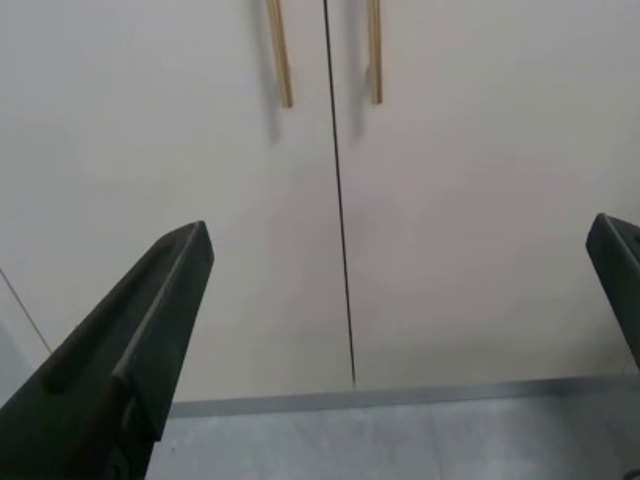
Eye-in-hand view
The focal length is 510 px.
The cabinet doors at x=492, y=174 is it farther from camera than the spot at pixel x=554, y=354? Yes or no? no
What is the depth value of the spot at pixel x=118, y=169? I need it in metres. approx. 0.544 m
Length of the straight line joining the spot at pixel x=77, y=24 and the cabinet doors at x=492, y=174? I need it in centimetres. approx. 42.5 cm
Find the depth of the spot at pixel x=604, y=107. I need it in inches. approx. 19.7 in
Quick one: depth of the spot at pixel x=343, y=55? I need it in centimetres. approx. 47.5 cm
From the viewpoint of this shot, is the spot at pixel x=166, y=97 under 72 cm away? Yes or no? yes
